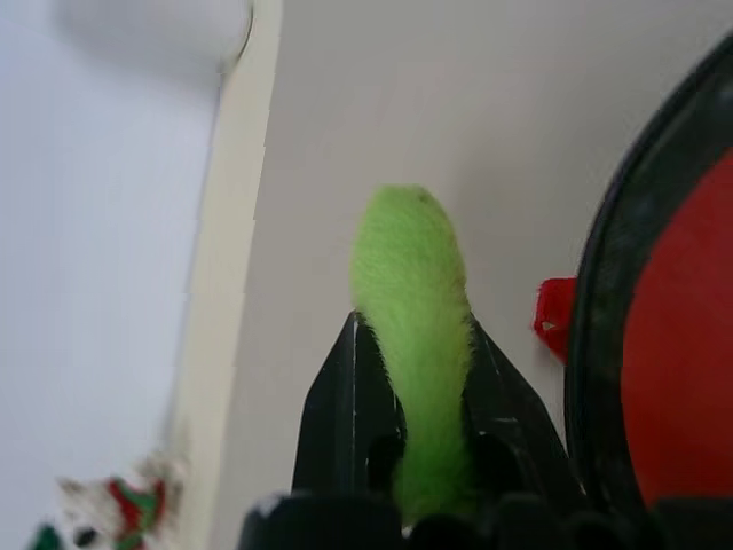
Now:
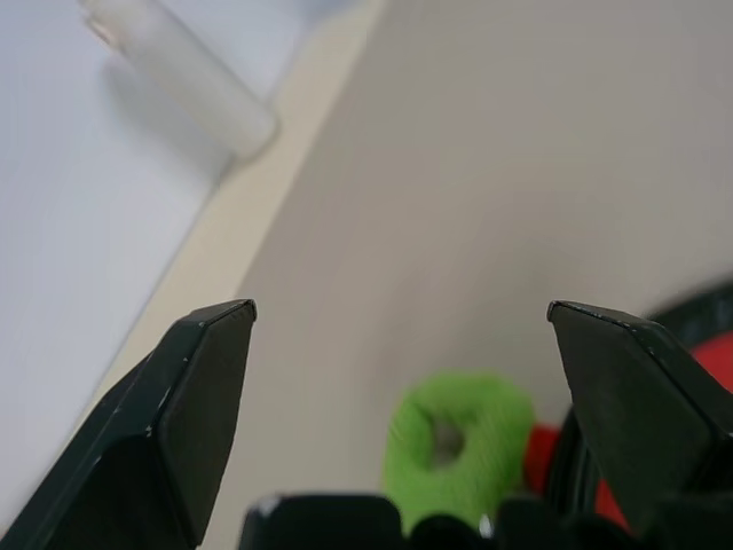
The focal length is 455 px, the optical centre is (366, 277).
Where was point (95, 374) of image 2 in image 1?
[182, 316]
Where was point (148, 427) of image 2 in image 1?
on the gripper
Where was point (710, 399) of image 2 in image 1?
on the gripper
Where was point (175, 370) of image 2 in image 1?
on the gripper
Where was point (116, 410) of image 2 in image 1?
on the gripper
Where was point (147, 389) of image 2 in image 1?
on the gripper
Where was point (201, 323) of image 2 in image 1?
on the gripper
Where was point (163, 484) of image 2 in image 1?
on the gripper
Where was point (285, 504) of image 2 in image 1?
on the gripper
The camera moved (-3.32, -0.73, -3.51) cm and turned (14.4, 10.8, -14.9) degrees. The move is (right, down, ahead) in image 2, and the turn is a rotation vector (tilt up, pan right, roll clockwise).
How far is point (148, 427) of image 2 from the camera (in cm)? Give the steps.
In image 1: it moves with the camera, so can't triangulate
Depth by eye: about 5.8 cm
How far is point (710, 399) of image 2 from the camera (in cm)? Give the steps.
In image 1: it moves with the camera, so can't triangulate
Depth by eye: about 6.2 cm
